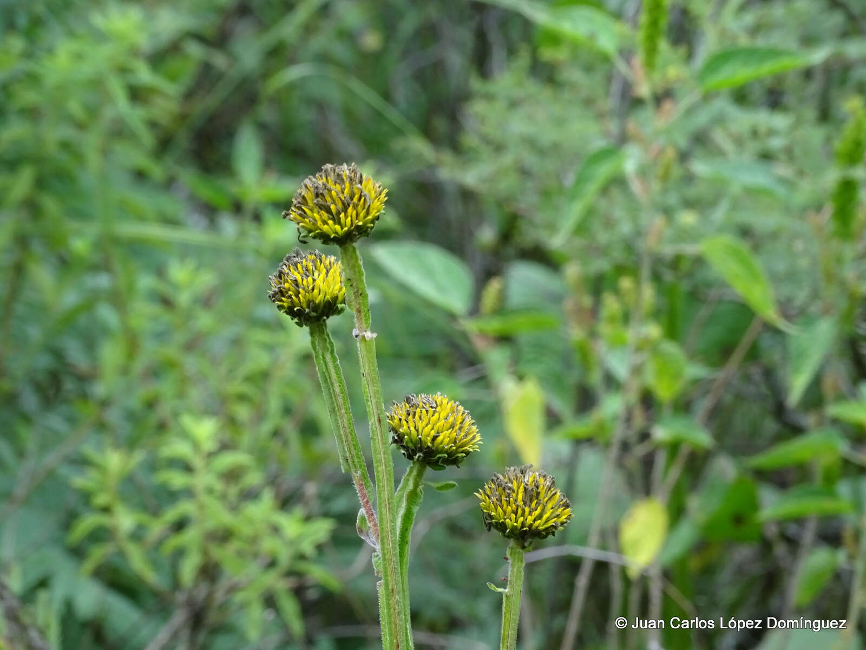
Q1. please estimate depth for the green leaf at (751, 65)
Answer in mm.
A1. Estimated at 417 millimetres.

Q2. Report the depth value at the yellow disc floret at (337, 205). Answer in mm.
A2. Approximately 216 millimetres.

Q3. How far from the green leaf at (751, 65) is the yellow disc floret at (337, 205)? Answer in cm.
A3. Estimated: 24.1 centimetres.

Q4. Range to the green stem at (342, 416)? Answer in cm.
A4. 21.7 centimetres from the camera.

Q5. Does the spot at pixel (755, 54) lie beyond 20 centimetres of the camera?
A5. yes

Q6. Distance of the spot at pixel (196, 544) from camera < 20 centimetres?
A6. no

